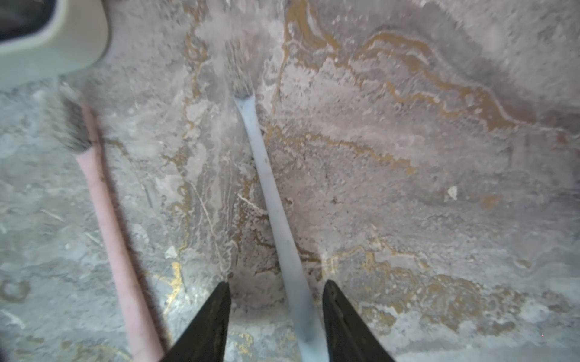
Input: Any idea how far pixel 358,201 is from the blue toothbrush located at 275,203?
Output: Roughly 42 mm.
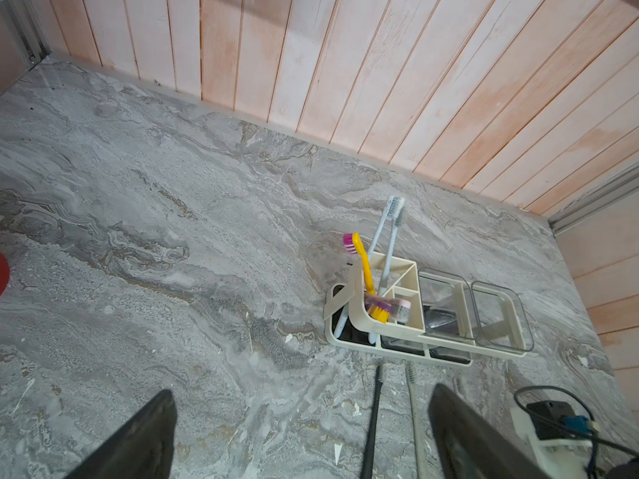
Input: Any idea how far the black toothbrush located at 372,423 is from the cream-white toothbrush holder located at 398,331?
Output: Roughly 124 mm.
